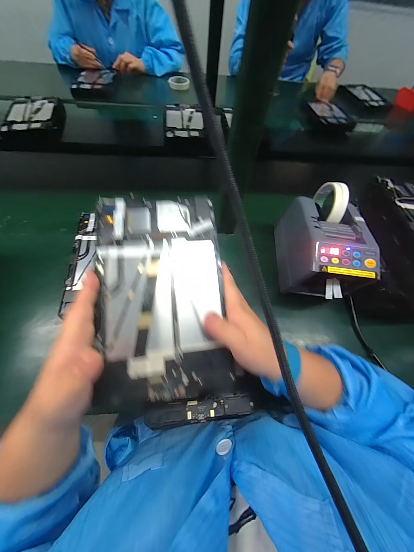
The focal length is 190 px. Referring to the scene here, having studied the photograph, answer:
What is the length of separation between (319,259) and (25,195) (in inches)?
27.95

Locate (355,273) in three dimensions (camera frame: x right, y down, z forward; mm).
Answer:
(223, -4, 291)

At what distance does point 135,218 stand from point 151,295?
0.336 feet

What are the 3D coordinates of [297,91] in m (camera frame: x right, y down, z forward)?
(0.537, -1.089, 1.145)

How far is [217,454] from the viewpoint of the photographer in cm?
21.8

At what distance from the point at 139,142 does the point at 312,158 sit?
0.964 m

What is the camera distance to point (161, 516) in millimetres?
163

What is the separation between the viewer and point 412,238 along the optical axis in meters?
0.326

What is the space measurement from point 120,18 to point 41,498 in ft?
4.934

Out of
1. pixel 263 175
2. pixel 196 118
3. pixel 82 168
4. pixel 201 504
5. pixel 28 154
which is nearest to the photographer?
pixel 201 504

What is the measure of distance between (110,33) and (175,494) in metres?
1.531

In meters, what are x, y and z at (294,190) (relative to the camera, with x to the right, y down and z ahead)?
(0.503, -0.493, 1.114)

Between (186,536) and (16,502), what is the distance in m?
0.146

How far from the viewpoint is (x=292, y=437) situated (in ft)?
0.709

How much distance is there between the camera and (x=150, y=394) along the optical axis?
19.8cm

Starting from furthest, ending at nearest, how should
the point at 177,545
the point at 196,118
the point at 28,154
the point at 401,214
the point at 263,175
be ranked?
the point at 263,175
the point at 196,118
the point at 28,154
the point at 401,214
the point at 177,545

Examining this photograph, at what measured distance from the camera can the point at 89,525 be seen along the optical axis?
0.160 m

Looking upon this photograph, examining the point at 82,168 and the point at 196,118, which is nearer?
the point at 82,168

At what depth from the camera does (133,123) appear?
3.675ft

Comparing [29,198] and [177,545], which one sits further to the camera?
[29,198]

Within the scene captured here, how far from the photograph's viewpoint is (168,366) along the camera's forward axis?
0.208 metres

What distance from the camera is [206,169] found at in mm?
731

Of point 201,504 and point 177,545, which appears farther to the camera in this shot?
point 201,504
